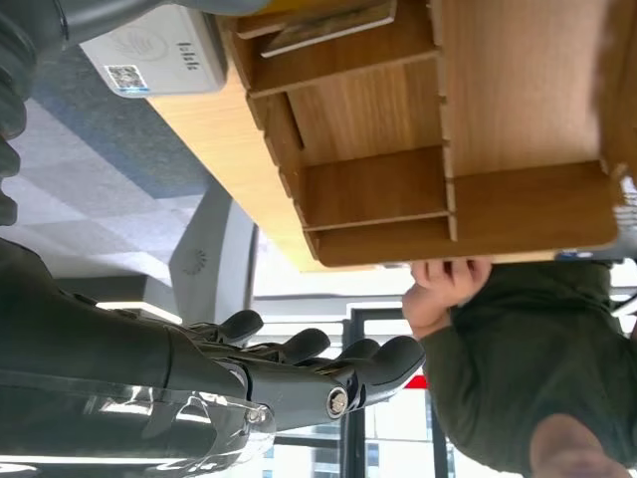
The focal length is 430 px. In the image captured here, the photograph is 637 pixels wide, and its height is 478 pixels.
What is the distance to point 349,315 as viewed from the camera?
12.403 feet

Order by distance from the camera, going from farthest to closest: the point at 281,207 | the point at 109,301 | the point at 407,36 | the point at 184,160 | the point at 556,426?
the point at 109,301 → the point at 184,160 → the point at 556,426 → the point at 281,207 → the point at 407,36

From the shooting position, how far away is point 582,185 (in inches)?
10.76

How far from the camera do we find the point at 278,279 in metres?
3.232

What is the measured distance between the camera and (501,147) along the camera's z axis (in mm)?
281

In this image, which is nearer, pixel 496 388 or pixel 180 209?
pixel 496 388

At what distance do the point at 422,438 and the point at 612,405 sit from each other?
2.862 metres

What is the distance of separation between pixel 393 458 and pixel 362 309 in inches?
47.53

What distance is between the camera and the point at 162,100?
0.346m

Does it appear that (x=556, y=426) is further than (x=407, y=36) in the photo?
Yes

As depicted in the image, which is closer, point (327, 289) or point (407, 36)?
point (407, 36)

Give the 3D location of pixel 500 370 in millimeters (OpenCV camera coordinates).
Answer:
(356, 260, 846)

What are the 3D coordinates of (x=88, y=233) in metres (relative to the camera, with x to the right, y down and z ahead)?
(-1.390, -0.033, 2.529)

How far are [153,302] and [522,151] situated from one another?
334.5 centimetres

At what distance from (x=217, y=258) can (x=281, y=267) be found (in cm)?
159.8

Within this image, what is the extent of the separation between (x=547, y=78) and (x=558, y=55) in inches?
0.51

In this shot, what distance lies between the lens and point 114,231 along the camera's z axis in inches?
98.08

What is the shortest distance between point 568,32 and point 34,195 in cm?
247.0

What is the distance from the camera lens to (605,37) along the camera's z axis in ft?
0.752

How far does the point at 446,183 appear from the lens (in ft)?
0.825

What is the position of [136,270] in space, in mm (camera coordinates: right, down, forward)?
(-1348, 233, 3126)

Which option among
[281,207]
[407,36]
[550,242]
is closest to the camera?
[407,36]

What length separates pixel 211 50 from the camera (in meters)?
0.271
